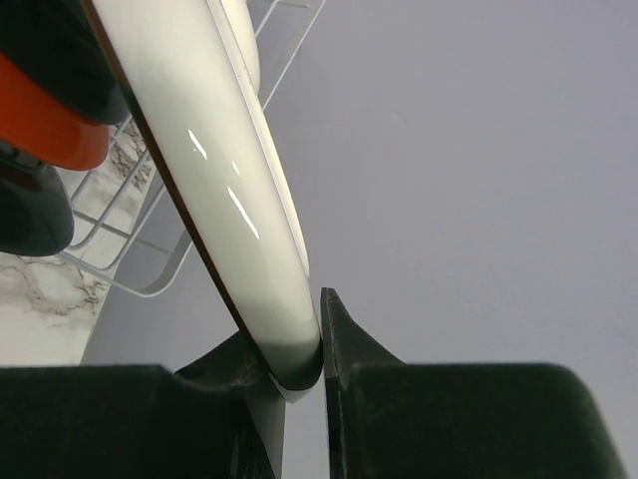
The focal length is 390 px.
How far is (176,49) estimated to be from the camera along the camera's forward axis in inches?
2.39

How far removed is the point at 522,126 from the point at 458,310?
15.8 centimetres

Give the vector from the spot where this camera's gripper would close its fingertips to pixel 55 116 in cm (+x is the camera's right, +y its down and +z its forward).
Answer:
(-10.6, -7.2, 1.4)

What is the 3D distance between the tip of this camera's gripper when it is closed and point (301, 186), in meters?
0.23

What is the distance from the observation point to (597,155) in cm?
29.3

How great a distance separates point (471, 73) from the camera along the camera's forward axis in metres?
0.34

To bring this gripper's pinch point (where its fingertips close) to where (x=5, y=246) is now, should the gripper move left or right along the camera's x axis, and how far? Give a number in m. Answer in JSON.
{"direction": "left", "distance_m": 0.107}

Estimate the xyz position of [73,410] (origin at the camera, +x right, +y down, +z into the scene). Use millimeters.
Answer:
(-20, 14, 32)

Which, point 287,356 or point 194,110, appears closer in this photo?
point 194,110

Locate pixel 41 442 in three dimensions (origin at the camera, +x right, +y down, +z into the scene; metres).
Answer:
(-0.022, 0.016, 0.030)

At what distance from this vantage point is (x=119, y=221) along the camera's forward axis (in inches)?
13.51

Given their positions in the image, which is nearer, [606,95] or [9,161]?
[9,161]

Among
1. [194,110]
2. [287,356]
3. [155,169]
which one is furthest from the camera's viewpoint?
[155,169]

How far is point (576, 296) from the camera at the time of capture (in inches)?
10.98

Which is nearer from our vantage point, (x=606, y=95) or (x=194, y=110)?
(x=194, y=110)

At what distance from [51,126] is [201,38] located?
137 mm

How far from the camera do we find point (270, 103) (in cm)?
39.7

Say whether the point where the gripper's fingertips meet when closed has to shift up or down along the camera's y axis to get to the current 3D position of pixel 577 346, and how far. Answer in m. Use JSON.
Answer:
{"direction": "down", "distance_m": 0.054}

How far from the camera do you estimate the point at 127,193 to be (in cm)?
34.2

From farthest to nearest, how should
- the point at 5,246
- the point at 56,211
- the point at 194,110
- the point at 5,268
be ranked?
the point at 5,268 → the point at 56,211 → the point at 5,246 → the point at 194,110

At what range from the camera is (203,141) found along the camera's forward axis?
0.07 metres

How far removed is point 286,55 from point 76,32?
0.26 meters

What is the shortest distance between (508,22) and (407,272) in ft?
0.77

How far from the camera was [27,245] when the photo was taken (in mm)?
148

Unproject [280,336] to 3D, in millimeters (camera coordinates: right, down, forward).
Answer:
(-9, 21, 86)

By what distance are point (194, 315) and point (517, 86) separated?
0.34m

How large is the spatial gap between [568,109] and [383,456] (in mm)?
357
